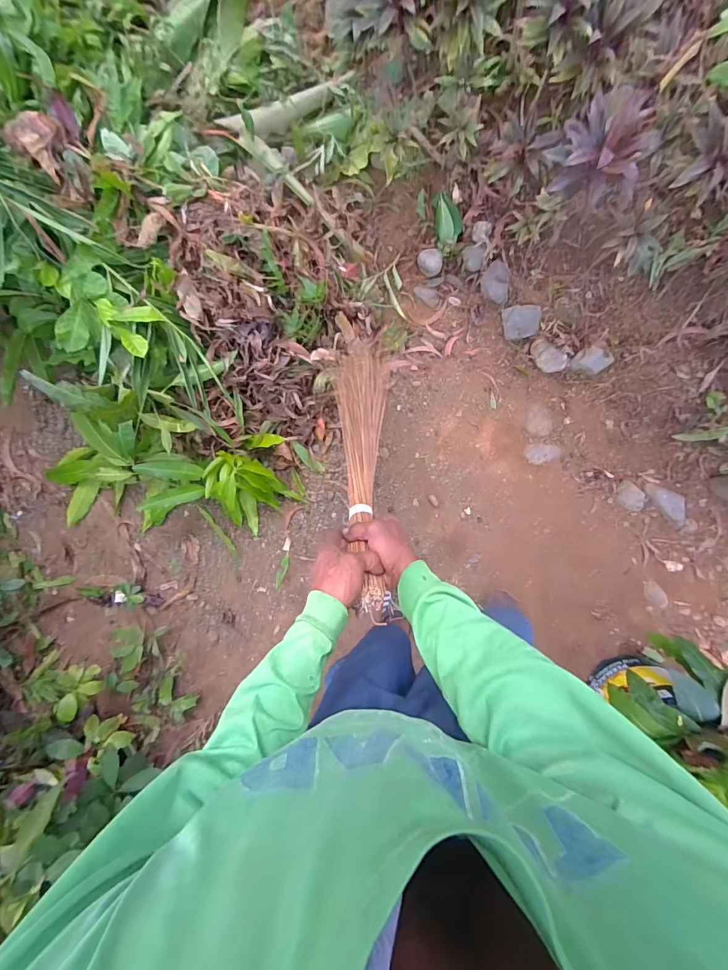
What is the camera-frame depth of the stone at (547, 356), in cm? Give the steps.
Opposite edges: (530, 346), (565, 368)
True size parallel to the image plane ≈ 11.5 cm
Apparent size = √((565 − 530)² + (368 − 346)²) = 41 px
Focal length ≈ 410 px
Distance = focal length × true size / apparent size = 410 × 11.5 / 41 = 115.0 cm
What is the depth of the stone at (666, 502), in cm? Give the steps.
Opposite edges: (645, 486), (686, 516)
True size parallel to the image plane ≈ 14.0 cm
Apparent size = √((686 − 645)² + (516 − 486)²) = 51 px
Distance = focal length × true size / apparent size = 410 × 14.0 / 51 = 112.5 cm
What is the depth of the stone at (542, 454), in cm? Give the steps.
Opposite edges: (524, 453), (561, 453)
True size parallel to the image plane ≈ 10.8 cm
Apparent size = 561 − 524 = 37 px
Distance = focal length × true size / apparent size = 410 × 10.8 / 37 = 119.7 cm
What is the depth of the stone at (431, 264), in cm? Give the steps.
Opposite edges: (430, 247), (430, 278)
True size parallel to the image plane ≈ 8.5 cm
Apparent size = 278 − 247 = 31 px
Distance = focal length × true size / apparent size = 410 × 8.5 / 31 = 112.4 cm
